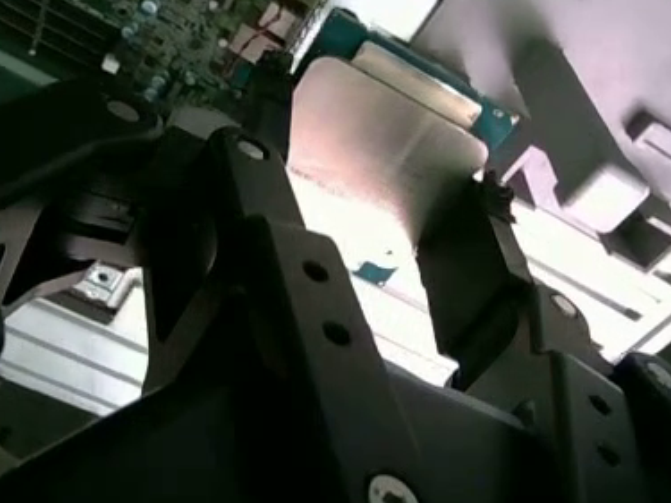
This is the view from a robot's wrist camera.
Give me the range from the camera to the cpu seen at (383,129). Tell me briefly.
The distance between the lens and the cpu seen at (383,129) is 0.140 meters.
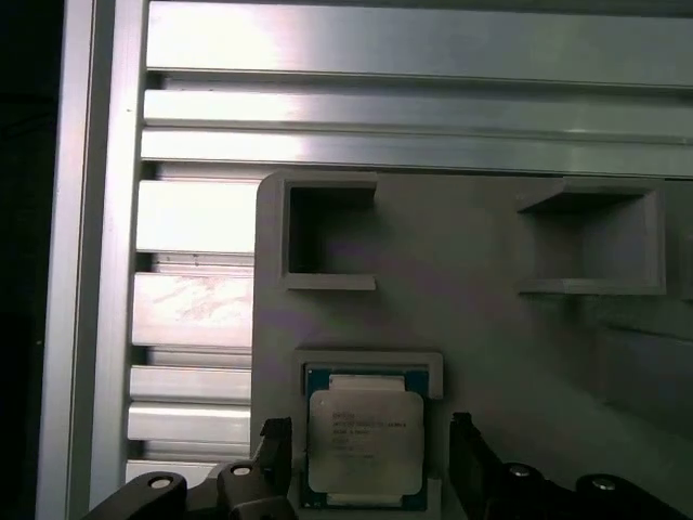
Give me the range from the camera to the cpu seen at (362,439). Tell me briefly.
The distance between the lens and the cpu seen at (362,439) is 0.159 meters.
